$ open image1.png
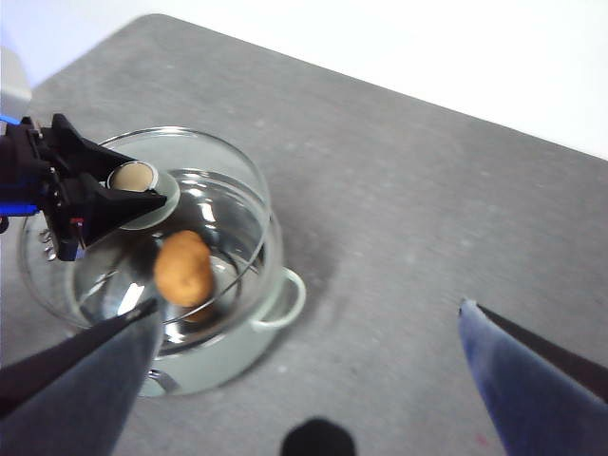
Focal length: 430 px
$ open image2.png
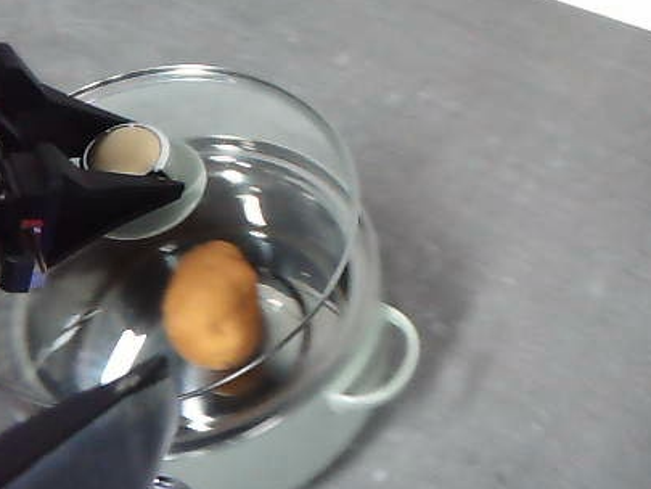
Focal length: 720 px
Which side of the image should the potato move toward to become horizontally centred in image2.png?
right
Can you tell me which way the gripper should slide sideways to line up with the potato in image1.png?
left
